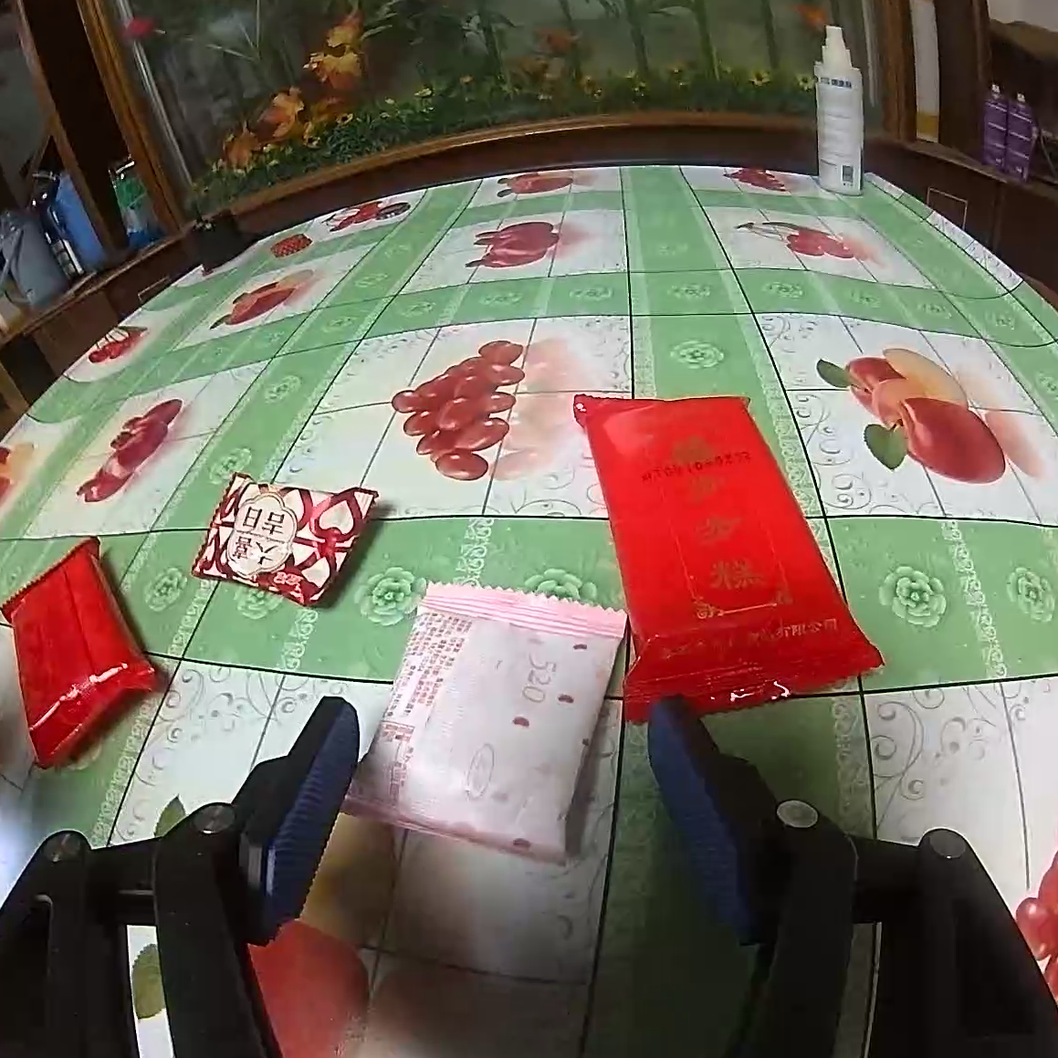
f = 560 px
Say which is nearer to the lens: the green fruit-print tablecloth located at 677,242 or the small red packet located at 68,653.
The small red packet.

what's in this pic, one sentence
A two-jaw gripper is over a table with a fruit-print cloth and four wrapped packets on it.

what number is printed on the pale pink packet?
520

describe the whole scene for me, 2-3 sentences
A black gripper with blue pads reaches over a table covered in a green and white fruit-print cloth. Four sealed packets lie on it: two red, one pale pink and white, and one dark red and white with a pattern. Behind the table are a white bottle, a wooden frame around a panel with plants and flowers, and shelves with more bottles at the sides.

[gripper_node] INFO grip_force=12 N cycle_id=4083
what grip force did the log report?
12 N

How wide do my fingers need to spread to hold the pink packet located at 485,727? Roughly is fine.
2 inches.

